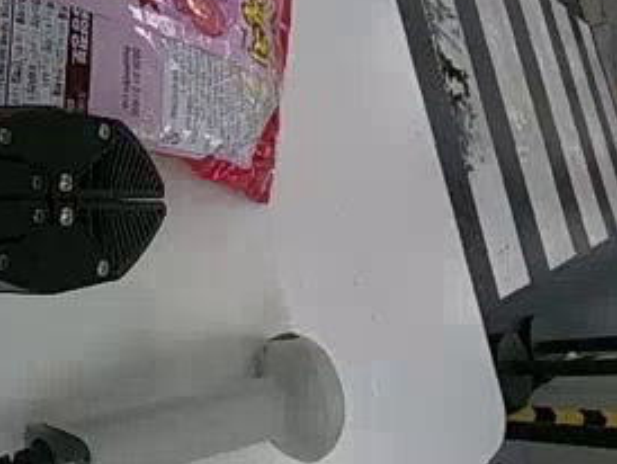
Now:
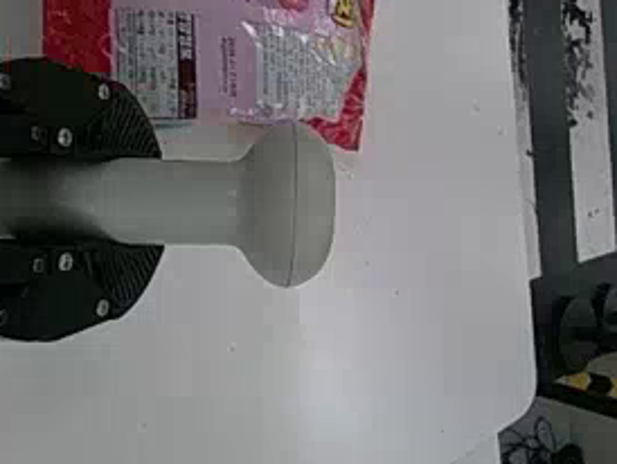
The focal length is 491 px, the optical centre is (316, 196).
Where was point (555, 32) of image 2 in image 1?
[439, 88]
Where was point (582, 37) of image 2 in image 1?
[462, 91]
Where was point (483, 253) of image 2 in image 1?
[428, 275]
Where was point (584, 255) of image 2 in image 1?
[503, 291]
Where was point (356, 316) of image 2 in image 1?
hidden
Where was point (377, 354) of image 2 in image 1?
hidden
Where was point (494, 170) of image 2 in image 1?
[423, 189]
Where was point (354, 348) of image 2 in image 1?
hidden
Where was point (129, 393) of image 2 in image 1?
out of view
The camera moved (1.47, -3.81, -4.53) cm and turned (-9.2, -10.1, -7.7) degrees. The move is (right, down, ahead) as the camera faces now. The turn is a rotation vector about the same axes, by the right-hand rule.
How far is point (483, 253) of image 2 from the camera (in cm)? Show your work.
Same point in image 1: (428, 275)
Lens distortion: small
With the camera's turn undone = (428, 275) rotated by (9.2, 10.1, 7.7) degrees = (514, 218)
Parallax in y = 218 - 253 = -35 px
Pixels from centre = 218 - 196 = 22 px
Depth = (focal length * move down - pixels from centre * move ahead) / parallax = (491 * (-3.81) - 22 * (-4.53)) / (-35) = (-1870.71 - (-99.66)) / (-35) = -1771.05 / (-35) = 50.6 cm
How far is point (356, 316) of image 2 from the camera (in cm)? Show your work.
Same point in image 1: hidden, so can't triangulate
Estimated depth: about 40.9 cm
